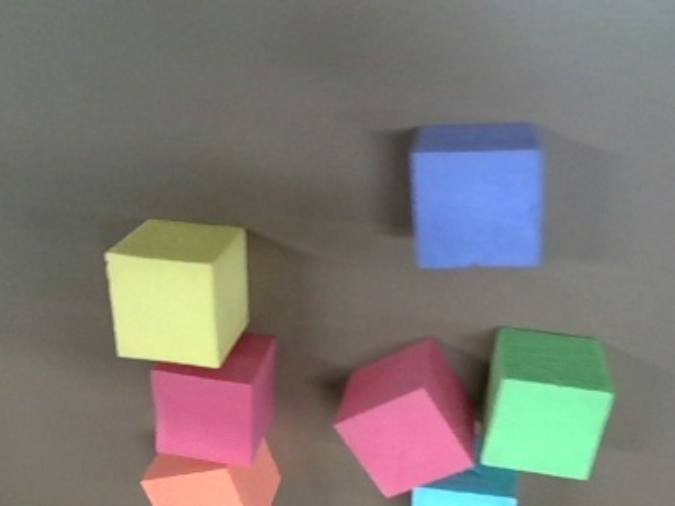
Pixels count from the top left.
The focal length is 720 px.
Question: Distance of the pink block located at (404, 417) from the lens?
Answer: 40.1 cm.

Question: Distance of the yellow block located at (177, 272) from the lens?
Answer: 37.5 cm.

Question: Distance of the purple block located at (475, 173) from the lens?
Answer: 33.3 cm.

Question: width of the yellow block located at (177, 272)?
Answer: 7.8 cm.

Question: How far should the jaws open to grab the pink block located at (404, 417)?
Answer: 7.8 cm.

